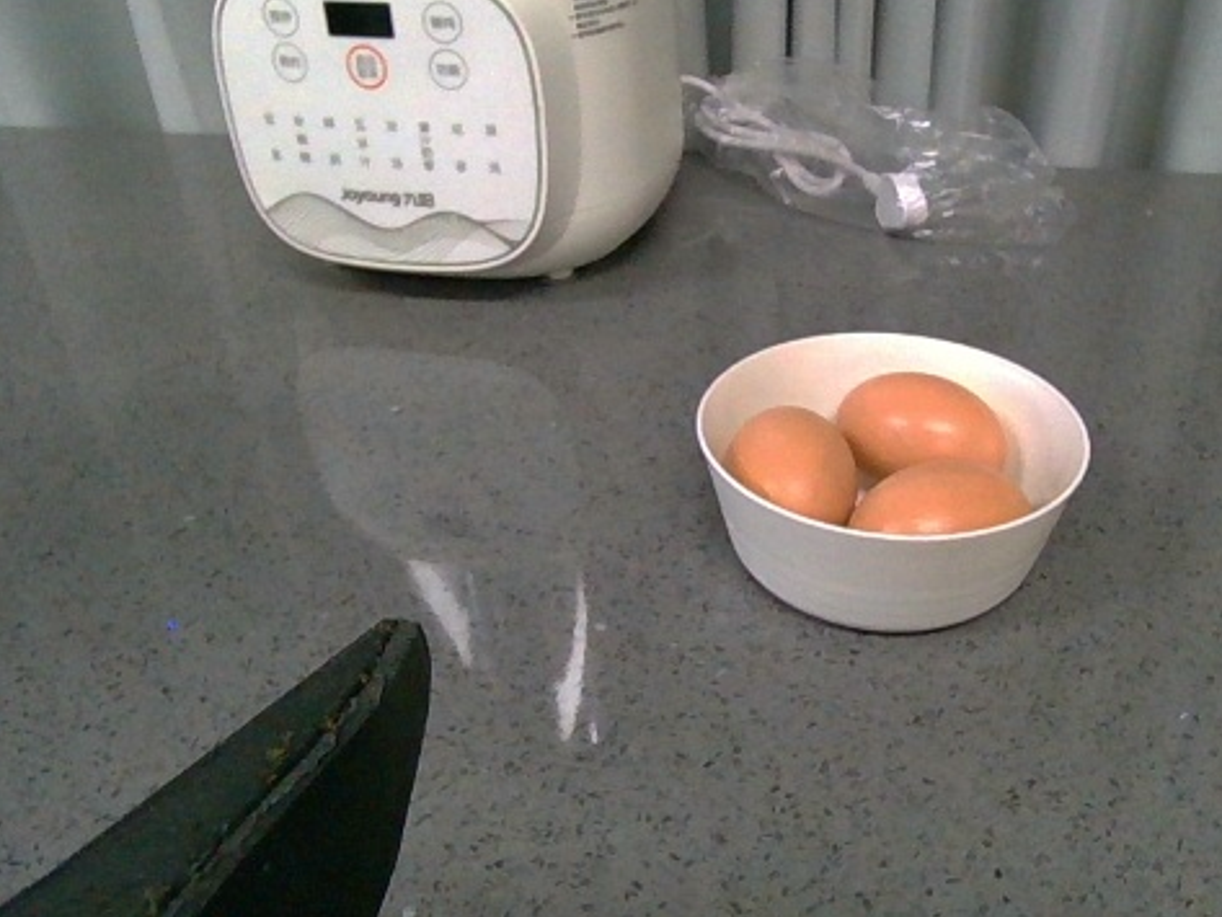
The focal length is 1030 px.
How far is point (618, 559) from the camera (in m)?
0.330
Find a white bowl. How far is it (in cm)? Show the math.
Pixel: (892, 585)
Opposite edges: (714, 483), (1078, 483)
Size in pixels = 1078 - 714 = 364 px
Physical size ~ 10.6 cm
Depth = focal length * physical size / size in pixels = 1030 * 10.6 / 364 = 30.0 cm
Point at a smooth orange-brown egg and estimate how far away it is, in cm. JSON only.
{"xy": [900, 419], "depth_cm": 33.4}
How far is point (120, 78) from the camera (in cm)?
75.4
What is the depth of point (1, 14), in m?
0.728
